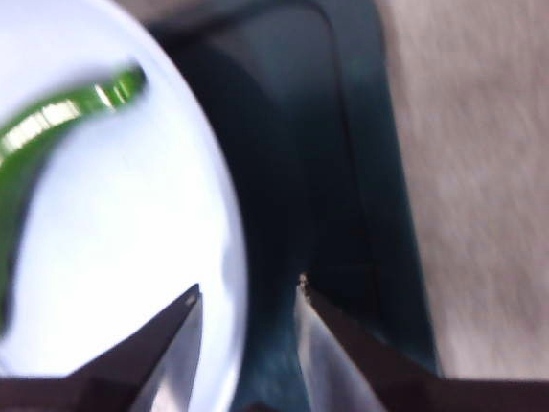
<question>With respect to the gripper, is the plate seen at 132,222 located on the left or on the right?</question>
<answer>left</answer>
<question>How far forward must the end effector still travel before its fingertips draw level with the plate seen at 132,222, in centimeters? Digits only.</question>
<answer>4.6</answer>
